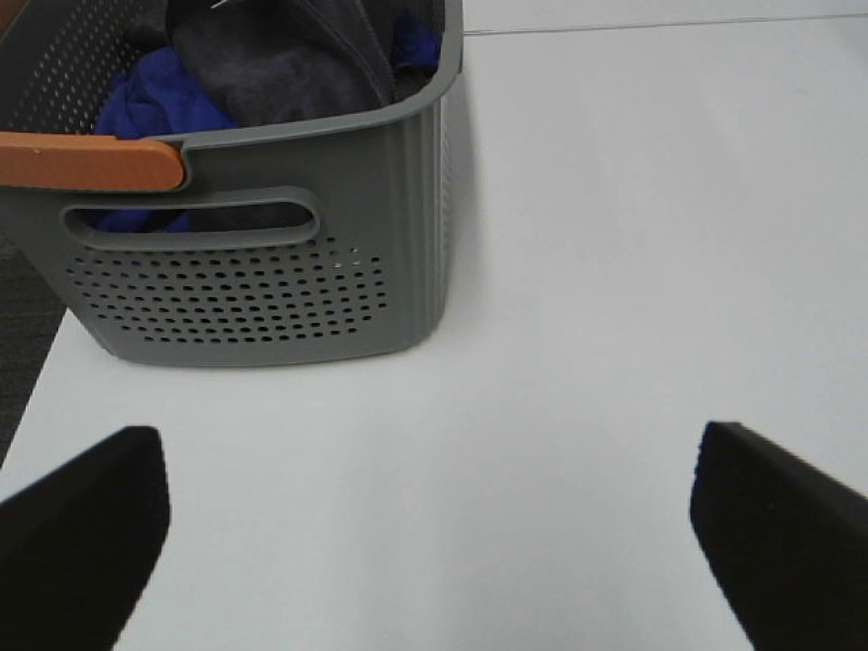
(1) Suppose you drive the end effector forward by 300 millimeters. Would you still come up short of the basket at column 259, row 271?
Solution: No
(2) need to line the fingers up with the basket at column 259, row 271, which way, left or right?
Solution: Left
